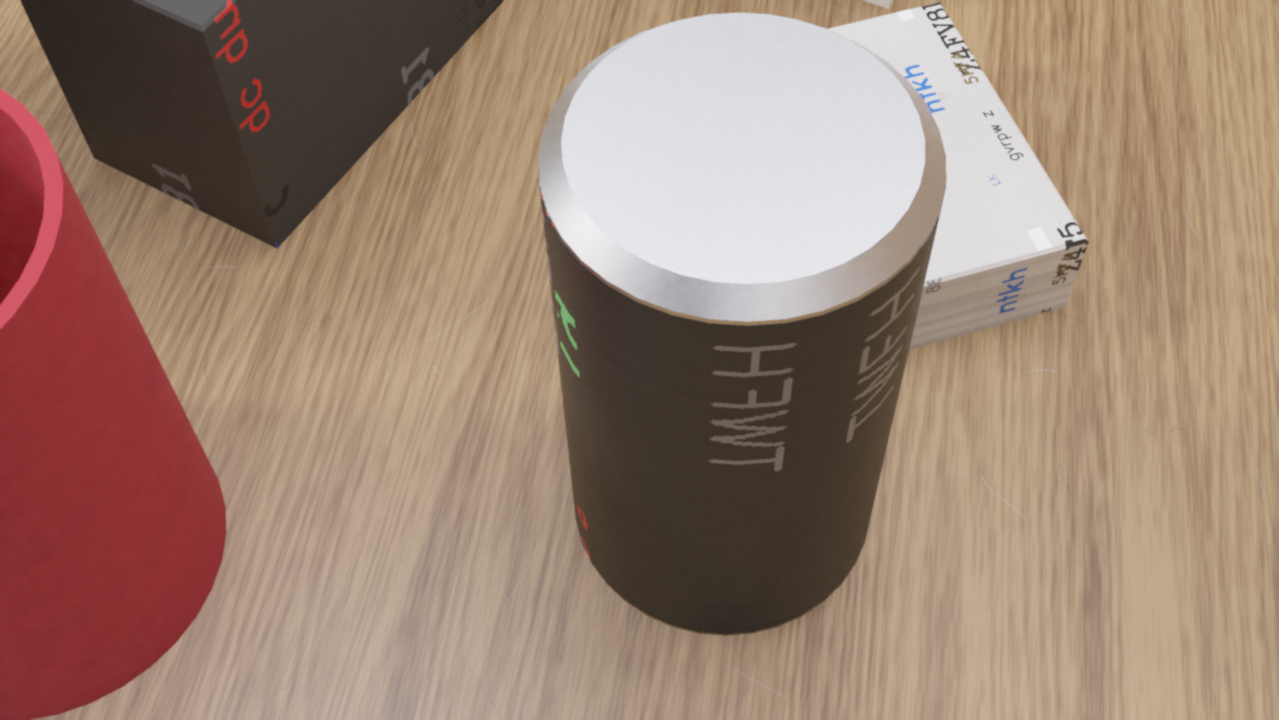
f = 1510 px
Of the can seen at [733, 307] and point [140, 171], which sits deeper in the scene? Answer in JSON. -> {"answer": "point [140, 171]"}
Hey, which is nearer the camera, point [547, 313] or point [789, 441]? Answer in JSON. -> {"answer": "point [789, 441]"}
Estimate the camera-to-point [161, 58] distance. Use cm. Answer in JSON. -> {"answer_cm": 34.2}
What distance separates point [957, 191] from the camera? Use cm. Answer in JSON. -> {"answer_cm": 35.8}
